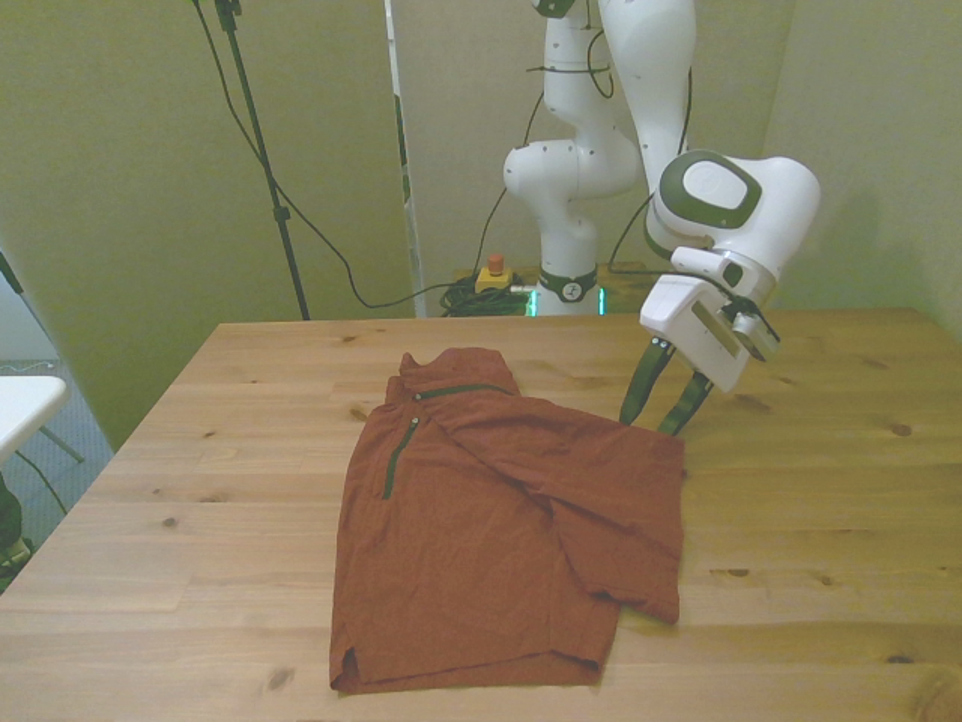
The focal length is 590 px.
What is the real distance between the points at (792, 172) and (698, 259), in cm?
15.4
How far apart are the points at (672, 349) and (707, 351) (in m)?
0.055
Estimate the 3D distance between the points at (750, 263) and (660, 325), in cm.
13.0
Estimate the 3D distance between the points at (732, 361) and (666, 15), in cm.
41.1
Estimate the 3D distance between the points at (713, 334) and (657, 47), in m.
0.349
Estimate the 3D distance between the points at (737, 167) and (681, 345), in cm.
20.4
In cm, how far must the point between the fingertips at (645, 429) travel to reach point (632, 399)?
5.4
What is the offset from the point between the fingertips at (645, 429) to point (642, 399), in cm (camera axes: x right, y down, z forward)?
-1.5, -3.8, -4.1
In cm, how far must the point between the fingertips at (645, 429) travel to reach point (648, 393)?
6.0
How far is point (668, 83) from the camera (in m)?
0.741
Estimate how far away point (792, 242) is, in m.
0.646
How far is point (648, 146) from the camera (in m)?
0.785
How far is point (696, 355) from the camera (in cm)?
65.9
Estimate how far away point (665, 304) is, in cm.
61.1
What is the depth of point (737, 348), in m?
0.707
